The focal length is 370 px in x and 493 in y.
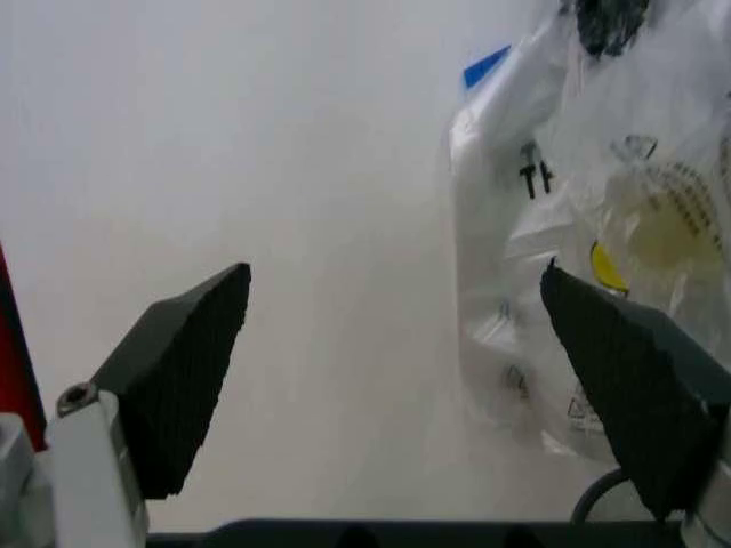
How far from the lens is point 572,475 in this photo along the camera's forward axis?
20.56 inches

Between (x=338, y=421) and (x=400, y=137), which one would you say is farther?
(x=338, y=421)

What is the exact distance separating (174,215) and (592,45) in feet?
1.704

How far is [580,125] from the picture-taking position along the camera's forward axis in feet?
1.329

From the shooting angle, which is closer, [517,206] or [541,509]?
[517,206]

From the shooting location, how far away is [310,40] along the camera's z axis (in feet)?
1.443

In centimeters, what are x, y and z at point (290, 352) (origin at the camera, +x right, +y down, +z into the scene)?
(-10.1, 8.0, 51.8)

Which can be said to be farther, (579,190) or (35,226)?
(35,226)

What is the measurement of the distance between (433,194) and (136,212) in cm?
39.4

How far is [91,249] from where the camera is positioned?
20.12 inches

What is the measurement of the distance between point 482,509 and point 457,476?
56mm

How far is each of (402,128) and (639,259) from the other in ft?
0.950

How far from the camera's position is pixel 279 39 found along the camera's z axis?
442 millimetres

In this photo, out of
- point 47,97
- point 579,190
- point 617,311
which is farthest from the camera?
point 47,97

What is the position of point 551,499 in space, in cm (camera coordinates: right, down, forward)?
(27.1, 24.2, 53.2)

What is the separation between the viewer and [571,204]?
41.9 cm

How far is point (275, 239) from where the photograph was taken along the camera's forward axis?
1.605 feet

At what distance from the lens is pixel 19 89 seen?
0.475 metres

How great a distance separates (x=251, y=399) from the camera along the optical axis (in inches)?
21.09

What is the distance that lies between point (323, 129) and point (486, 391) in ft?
1.037

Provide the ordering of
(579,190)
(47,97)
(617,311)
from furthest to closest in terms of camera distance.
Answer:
(47,97)
(579,190)
(617,311)

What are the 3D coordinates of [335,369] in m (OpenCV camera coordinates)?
(-0.039, 0.098, 0.517)

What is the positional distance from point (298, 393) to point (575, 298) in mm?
467
